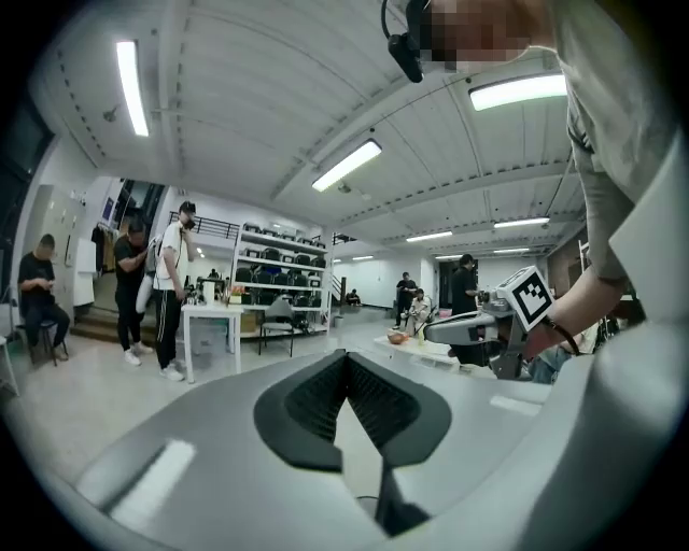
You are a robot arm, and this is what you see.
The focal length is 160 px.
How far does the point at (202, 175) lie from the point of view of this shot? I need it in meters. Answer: 2.287 meters
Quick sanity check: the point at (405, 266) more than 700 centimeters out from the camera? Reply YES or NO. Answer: NO
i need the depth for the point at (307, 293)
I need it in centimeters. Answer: 359.8 centimeters
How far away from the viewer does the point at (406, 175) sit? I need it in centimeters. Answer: 239.5 centimeters
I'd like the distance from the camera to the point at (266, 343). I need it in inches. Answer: 101.0 inches
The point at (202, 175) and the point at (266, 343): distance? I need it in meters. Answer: 3.427 meters
